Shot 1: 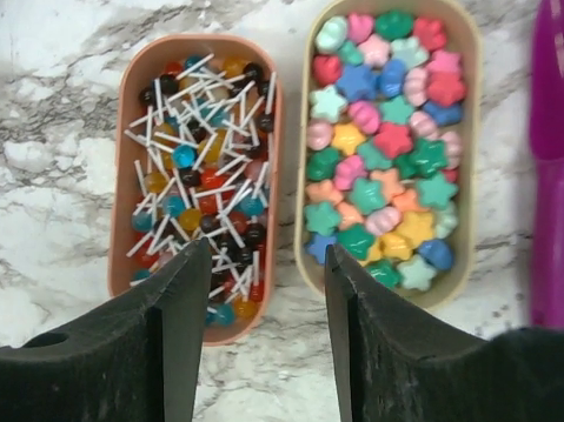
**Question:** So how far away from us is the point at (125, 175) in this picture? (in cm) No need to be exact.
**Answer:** roughly 29 cm

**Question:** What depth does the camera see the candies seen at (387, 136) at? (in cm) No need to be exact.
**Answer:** roughly 28 cm

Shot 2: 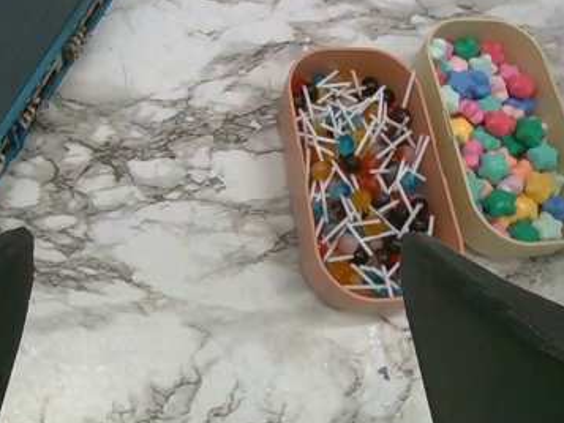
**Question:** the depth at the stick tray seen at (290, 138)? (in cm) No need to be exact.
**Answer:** roughly 44 cm

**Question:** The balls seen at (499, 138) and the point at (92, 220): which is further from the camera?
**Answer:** the balls seen at (499, 138)

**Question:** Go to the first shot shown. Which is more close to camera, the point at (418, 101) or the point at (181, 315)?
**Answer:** the point at (181, 315)

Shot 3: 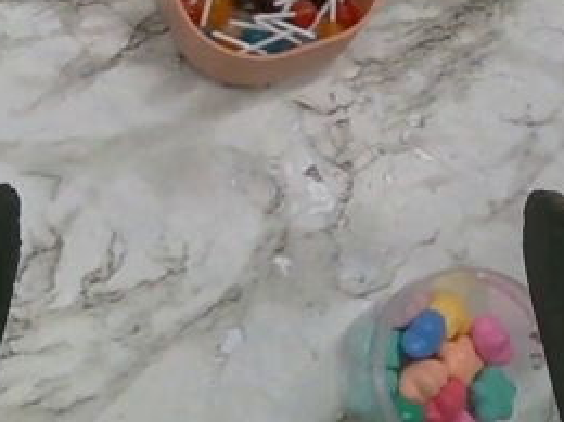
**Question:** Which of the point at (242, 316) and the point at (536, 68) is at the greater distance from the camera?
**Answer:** the point at (536, 68)

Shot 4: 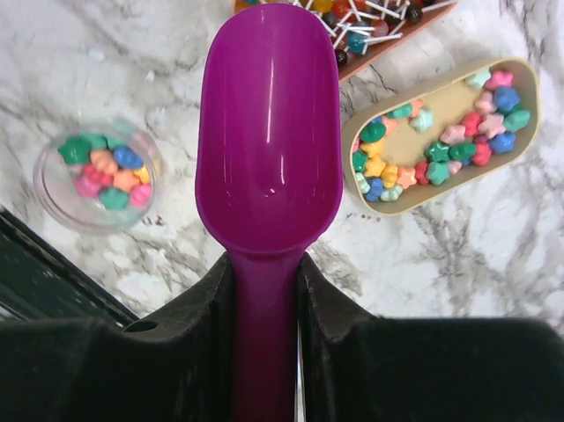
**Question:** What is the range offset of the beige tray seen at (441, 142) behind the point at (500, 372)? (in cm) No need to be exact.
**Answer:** roughly 32 cm

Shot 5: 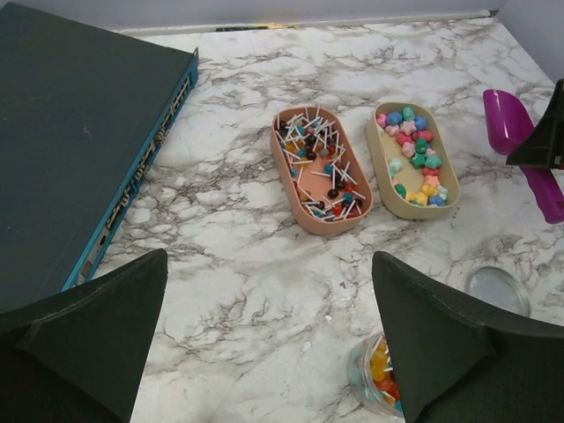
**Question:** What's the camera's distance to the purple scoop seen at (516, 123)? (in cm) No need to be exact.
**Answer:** roughly 49 cm

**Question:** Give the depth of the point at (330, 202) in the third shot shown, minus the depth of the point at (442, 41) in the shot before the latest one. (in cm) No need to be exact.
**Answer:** 9 cm

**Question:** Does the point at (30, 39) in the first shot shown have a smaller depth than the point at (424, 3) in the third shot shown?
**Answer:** yes

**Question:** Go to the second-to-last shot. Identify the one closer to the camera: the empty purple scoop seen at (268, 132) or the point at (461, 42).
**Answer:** the empty purple scoop seen at (268, 132)

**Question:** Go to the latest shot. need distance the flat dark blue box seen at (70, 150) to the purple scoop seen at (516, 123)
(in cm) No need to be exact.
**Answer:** roughly 59 cm

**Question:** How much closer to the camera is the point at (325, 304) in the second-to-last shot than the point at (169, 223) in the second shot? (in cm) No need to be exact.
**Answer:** 33 cm

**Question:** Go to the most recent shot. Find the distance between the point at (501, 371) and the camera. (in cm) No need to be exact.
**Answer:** roughly 6 cm

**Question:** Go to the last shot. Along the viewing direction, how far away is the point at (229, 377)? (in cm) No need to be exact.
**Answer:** roughly 36 cm

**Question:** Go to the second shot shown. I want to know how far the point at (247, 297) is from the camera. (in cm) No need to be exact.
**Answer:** roughly 42 cm

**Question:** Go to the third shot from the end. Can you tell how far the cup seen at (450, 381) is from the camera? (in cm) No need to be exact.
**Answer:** roughly 38 cm

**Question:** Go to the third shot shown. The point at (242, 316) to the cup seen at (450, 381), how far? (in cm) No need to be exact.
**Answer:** roughly 10 cm

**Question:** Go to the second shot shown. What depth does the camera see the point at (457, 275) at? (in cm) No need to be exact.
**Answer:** roughly 11 cm

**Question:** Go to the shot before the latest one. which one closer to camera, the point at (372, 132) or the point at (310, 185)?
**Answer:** the point at (310, 185)

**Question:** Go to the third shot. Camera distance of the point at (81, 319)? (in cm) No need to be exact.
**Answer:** roughly 38 cm

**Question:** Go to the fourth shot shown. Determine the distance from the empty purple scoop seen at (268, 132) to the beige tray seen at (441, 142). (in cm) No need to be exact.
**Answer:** roughly 26 cm

